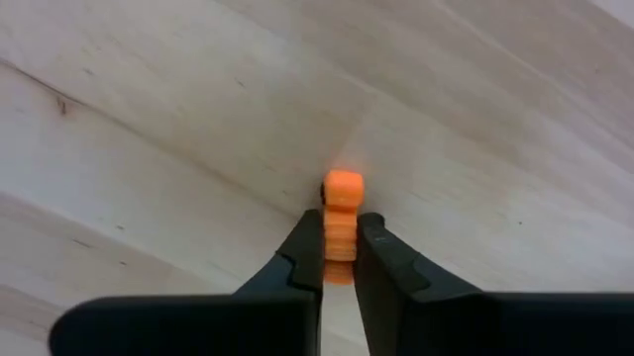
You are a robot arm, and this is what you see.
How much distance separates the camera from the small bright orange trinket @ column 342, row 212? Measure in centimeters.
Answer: 10.0 cm
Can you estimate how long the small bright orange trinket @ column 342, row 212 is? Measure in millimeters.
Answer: 35 mm
